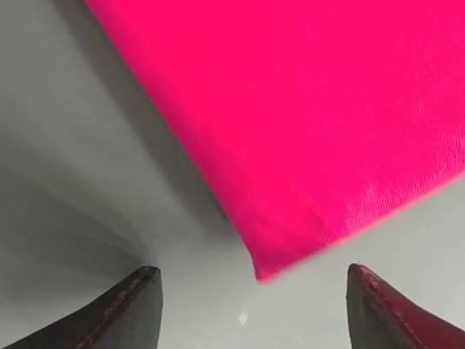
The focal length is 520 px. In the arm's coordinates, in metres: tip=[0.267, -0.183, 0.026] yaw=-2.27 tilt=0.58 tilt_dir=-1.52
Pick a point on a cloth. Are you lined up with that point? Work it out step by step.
Cloth: pixel (337, 53)
Spot straight below the gripper: (231, 252)
Offset right in the picture ≈ 0.015 m
Offset up in the picture ≈ 0.064 m
Picture right, in the arm's axes = (cos(yaw), sin(yaw)) = (cos(-2.27), sin(-2.27)) = (-0.644, -0.765)
Picture up, in the arm's axes = (-sin(yaw), cos(yaw)) = (0.765, -0.644)
Move = offset right × picture right + offset up × picture up = 0.015 × (-0.644, -0.765) + 0.064 × (0.765, -0.644) = (0.039, -0.053) m
Target = tip + move = (0.267, -0.183) + (0.039, -0.053) = (0.306, -0.236) m
Length of the move = √(0.039² + (-0.053)²) = 0.066 m
Lined up (within 0.02 m)? 0.066 ≥ 0.02, so no
